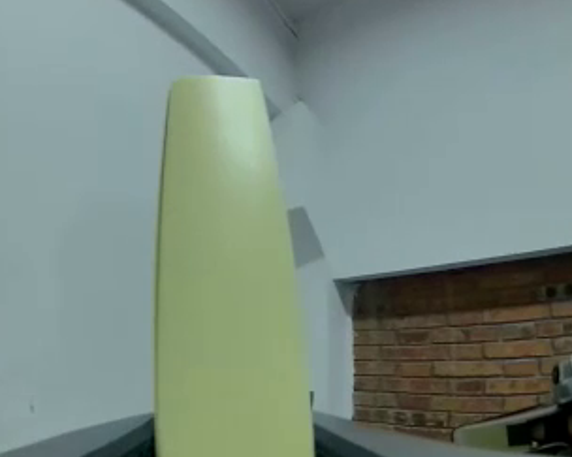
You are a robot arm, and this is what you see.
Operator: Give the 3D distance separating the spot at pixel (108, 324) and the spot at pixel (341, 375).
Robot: around 0.829 m
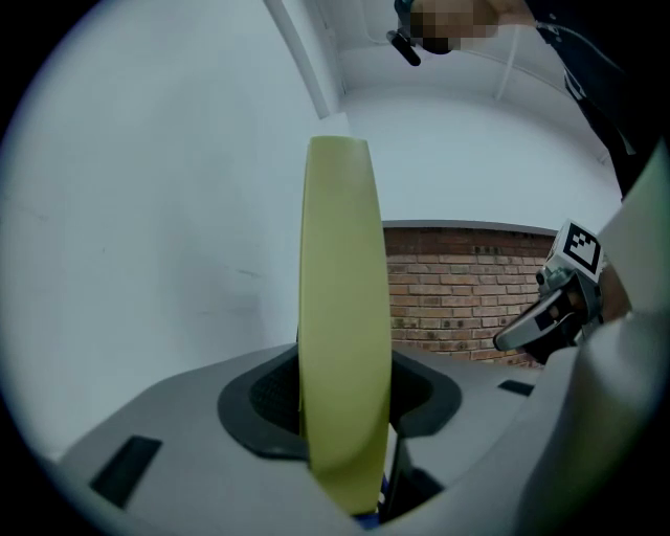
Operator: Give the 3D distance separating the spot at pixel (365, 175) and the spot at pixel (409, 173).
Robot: around 0.892 m
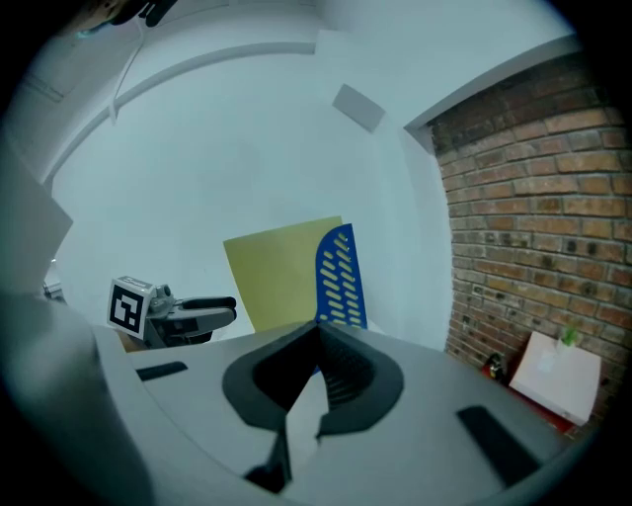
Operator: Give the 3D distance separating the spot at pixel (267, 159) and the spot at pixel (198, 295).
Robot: around 0.599 m
